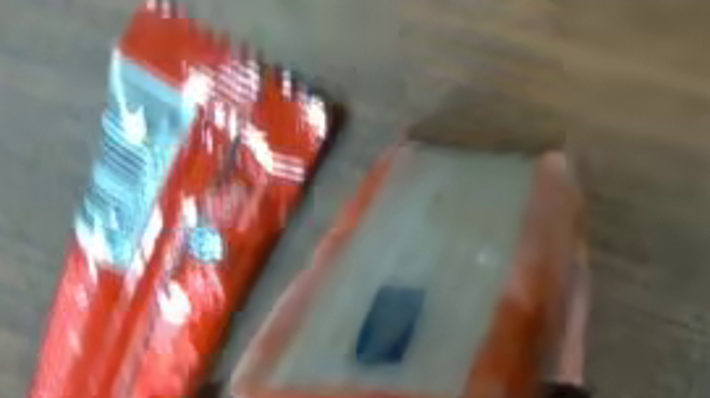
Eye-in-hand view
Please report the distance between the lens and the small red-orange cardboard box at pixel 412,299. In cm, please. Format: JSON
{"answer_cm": 9.0}
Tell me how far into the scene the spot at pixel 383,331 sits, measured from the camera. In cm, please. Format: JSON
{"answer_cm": 8.6}
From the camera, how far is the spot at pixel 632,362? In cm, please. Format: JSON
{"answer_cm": 12.7}
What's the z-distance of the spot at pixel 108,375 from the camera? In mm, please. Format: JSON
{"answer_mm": 157}
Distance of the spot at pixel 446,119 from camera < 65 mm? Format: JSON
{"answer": false}
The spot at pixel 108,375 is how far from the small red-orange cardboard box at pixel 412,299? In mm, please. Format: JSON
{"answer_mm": 86}
